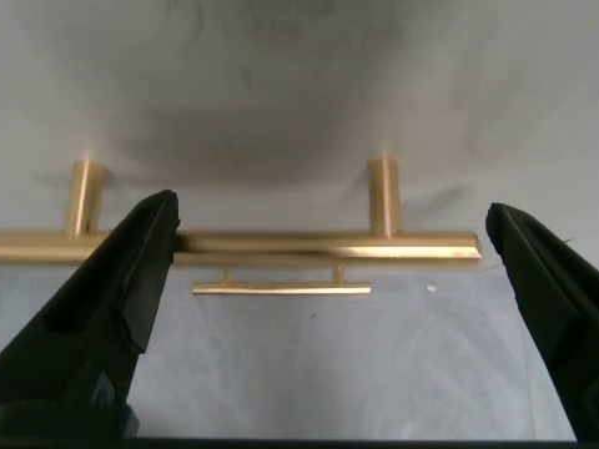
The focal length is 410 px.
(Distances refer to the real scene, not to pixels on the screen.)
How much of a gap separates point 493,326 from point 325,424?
247 mm

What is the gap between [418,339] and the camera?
51.9cm

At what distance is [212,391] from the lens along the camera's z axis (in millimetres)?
515

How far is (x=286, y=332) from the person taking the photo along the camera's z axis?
0.527 m

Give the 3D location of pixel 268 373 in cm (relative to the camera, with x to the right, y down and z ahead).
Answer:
(-3.8, 18.8, 51.7)

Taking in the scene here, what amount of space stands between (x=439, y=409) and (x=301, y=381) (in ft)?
0.569

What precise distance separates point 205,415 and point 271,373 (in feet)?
0.315

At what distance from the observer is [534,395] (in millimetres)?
501

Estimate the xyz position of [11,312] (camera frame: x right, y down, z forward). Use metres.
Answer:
(-0.387, 0.119, 0.556)

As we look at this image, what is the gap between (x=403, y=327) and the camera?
523mm

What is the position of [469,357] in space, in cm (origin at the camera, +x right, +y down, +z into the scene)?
(21.6, 16.8, 51.2)

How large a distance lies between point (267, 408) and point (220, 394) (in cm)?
6.2

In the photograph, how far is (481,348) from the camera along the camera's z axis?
1.689 feet

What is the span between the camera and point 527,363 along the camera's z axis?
0.508 metres

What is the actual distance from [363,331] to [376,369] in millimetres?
49

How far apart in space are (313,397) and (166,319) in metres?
0.214

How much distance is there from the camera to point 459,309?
0.526 metres

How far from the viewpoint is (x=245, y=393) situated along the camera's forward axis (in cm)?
51.3
